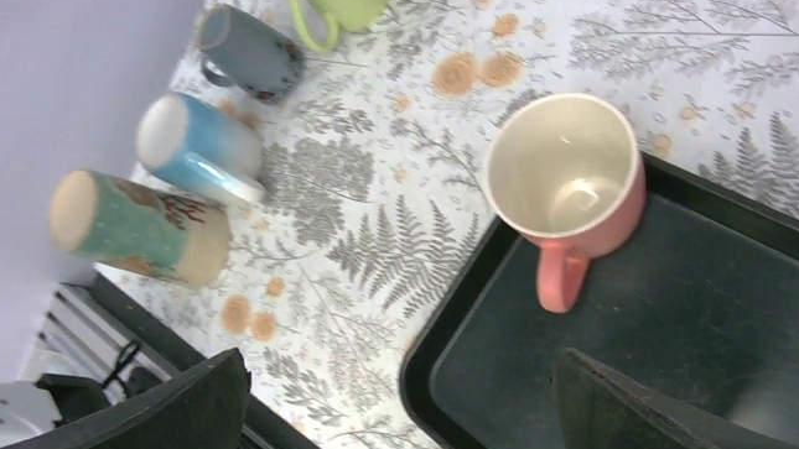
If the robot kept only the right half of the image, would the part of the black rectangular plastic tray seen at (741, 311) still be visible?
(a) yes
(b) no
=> (a) yes
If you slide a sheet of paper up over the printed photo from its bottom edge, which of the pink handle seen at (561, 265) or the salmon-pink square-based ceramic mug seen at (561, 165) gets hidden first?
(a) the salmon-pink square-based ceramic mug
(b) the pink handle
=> (b) the pink handle
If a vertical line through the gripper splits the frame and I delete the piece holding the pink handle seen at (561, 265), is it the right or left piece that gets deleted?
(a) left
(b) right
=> (b) right
